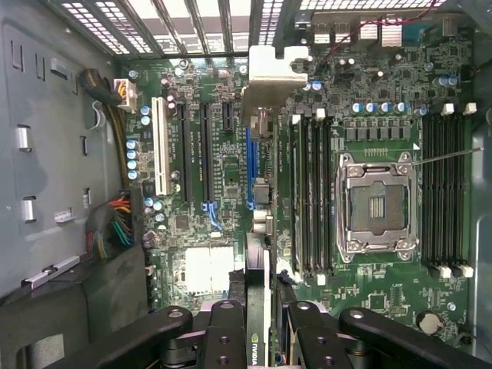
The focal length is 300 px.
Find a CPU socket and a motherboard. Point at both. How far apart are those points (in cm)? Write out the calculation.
CPU socket: pixel (377, 192), depth ≈ 28.0 cm
Motherboard: pixel (363, 218), depth ≈ 28.1 cm
Difference across the image ≈ 2.7 cm
Depth difference = 28.1 - 28.0 = 0.1 cm
Distance = sqrt(difference across the image^2 + depth difference^2) = sqrt(2.7^2 + 0.1^2) = 2.7 cm
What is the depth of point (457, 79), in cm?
27.7
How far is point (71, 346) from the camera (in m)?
0.16
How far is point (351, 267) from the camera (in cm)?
28.6
